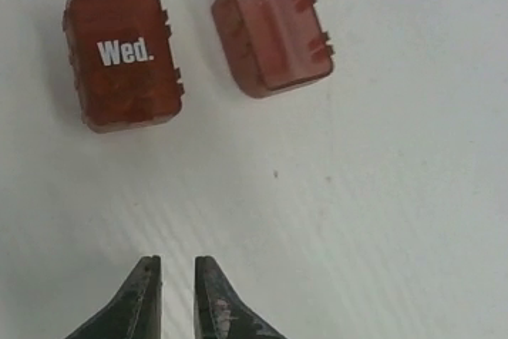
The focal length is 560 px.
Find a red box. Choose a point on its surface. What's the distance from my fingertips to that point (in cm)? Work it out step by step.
Where the fingertips would meet: pixel (176, 269), depth ≈ 14.9 cm
Red box: pixel (117, 30), depth ≈ 15.6 cm
Forward = object depth − fingertip depth = 15.6 − 14.9 = 0.7 cm
Right of the fingertips ≈ -1.7 cm
Down from the fingertips ≈ -6.6 cm
Distance = √(forward² + right² + down²) = √(0.7² + (-1.7)² + (-6.6)²) = 6.9 cm
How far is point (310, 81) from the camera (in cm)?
17.9
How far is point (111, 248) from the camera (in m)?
0.17
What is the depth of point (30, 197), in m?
0.17
